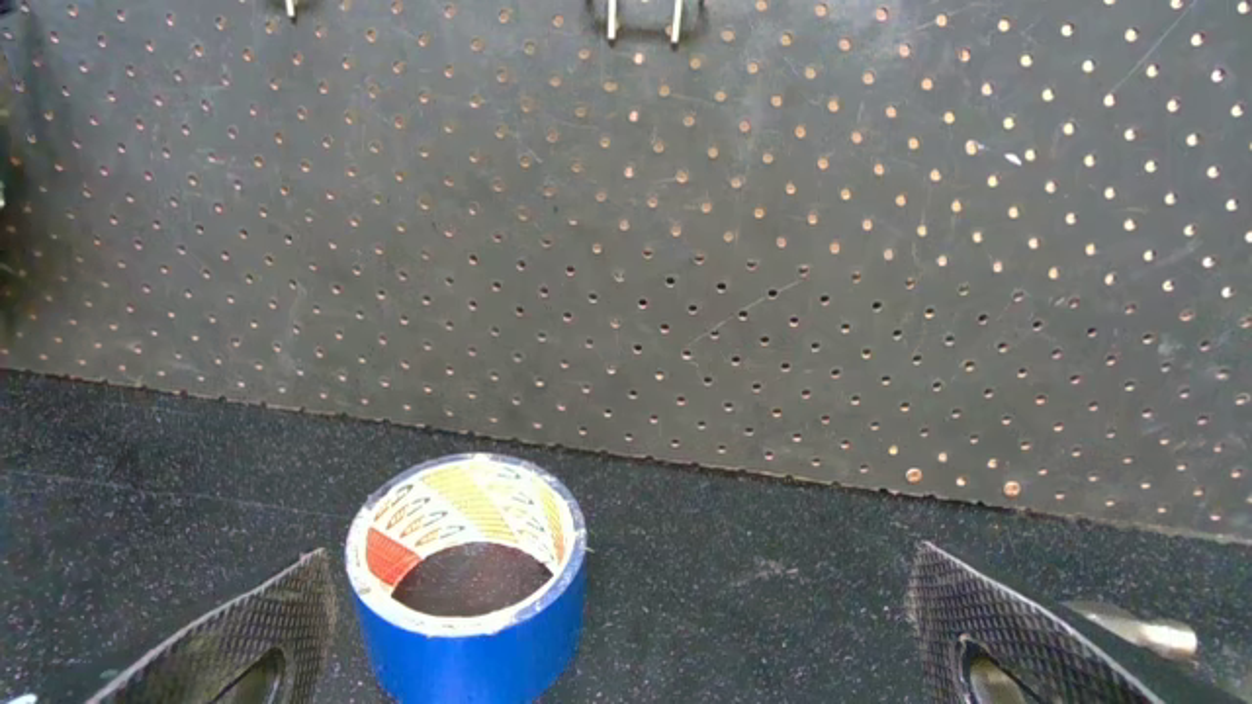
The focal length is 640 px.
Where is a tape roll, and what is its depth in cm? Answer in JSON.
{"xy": [472, 501], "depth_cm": 29.3}
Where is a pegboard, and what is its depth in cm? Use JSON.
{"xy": [828, 245], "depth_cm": 30.4}
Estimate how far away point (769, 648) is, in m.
0.26
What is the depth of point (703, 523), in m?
0.32
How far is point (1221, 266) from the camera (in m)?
0.28
